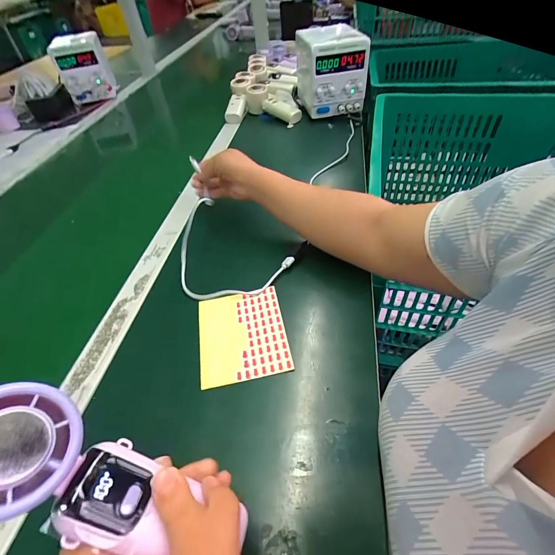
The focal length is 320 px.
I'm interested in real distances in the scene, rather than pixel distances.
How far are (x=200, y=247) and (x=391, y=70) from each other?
3.119ft

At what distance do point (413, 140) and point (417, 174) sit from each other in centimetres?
10.3

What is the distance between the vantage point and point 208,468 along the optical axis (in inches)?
8.19

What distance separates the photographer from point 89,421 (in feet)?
1.479

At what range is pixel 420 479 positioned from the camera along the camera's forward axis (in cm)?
20.3

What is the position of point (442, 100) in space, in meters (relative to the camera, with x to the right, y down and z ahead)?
(0.364, -0.390, 0.702)

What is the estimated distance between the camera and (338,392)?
32.3 cm

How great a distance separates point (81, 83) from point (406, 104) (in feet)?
3.074

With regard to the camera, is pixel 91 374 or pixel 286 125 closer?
pixel 91 374

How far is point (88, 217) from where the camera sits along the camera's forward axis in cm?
60.9

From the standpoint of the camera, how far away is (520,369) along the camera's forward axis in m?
0.181

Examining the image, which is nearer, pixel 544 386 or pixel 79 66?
pixel 544 386

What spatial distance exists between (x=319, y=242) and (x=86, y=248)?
0.477 metres

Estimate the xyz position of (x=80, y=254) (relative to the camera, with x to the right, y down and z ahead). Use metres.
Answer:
(-0.390, -0.046, 0.632)

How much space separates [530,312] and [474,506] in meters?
0.114

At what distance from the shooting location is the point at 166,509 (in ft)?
0.553

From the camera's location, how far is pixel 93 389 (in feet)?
1.142

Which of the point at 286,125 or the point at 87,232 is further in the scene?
the point at 286,125

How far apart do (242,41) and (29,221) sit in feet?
4.119

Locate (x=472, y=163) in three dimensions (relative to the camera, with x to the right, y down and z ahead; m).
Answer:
(0.479, -0.280, 0.781)

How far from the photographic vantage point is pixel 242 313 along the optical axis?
398 mm

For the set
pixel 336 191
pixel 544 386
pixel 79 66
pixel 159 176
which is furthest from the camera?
pixel 159 176

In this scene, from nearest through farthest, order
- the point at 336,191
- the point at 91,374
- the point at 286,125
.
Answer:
1. the point at 91,374
2. the point at 336,191
3. the point at 286,125
